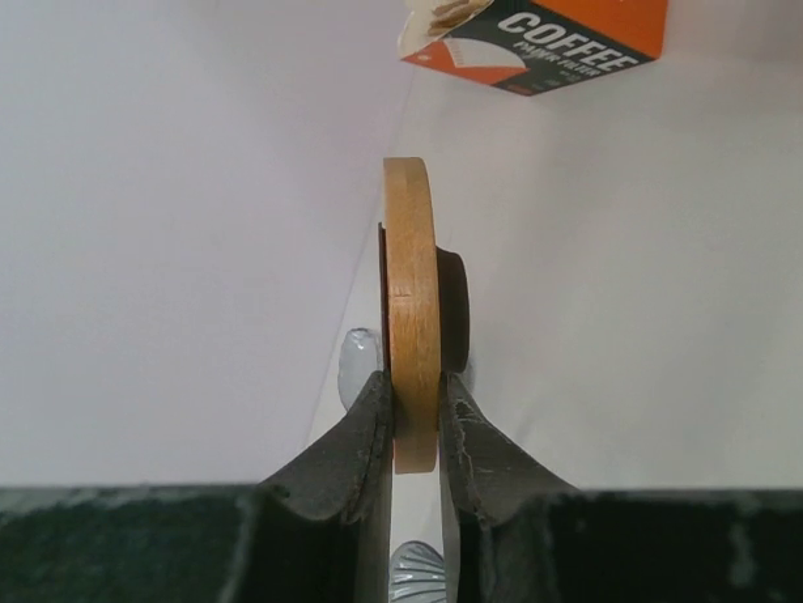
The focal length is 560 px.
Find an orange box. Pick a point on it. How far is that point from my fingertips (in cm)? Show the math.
Where the fingertips would meet: pixel (418, 383), depth ≈ 14.9 cm
Orange box: pixel (526, 46), depth ≈ 37.4 cm
Ahead = object depth − fingertip depth = 37.4 − 14.9 = 22.5 cm
Right of the fingertips ≈ 7.0 cm
Down from the fingertips ≈ -19.8 cm
Distance = √(ahead² + right² + down²) = √(22.5² + 7.0² + (-19.8)²) = 30.8 cm
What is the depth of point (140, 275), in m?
0.600
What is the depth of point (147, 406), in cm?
66.1
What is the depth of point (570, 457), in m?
0.402
